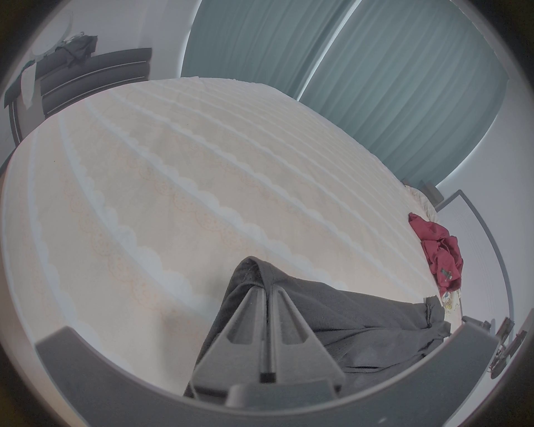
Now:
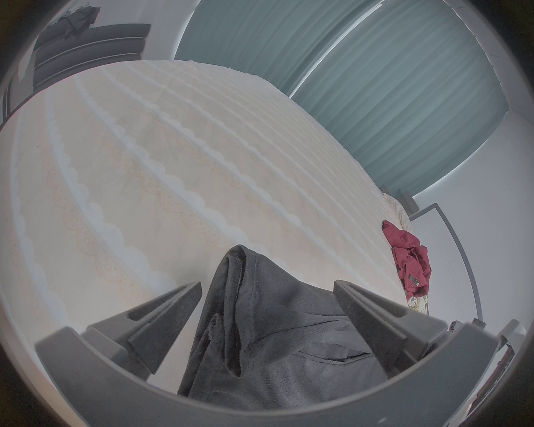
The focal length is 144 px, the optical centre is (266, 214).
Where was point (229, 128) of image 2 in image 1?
[239, 132]
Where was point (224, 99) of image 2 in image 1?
[232, 107]
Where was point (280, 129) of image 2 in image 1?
[291, 129]
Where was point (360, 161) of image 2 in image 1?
[377, 156]
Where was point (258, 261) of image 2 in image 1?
moved
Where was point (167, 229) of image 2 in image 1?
[181, 228]
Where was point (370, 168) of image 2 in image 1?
[388, 161]
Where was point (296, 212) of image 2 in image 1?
[317, 207]
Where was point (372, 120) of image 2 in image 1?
[383, 111]
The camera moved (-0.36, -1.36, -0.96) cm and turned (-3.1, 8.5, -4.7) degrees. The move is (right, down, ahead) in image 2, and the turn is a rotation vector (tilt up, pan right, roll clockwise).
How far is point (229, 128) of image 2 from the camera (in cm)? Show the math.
Same point in image 1: (239, 132)
Lens distortion: too large to triangulate
Depth ~ 24.0 cm
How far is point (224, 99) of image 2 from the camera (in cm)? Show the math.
Same point in image 1: (232, 107)
Lens distortion: too large to triangulate
Depth ~ 30.3 cm
